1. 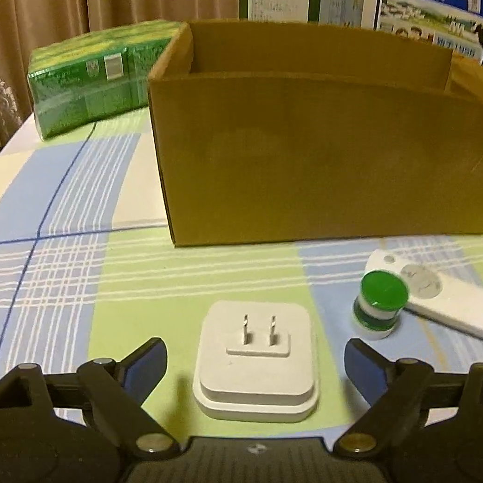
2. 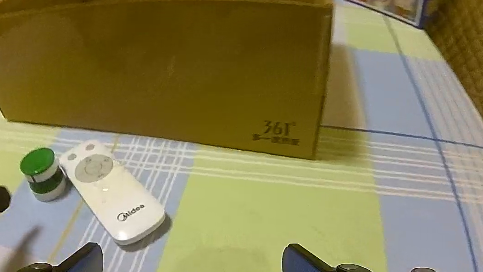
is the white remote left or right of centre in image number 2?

left

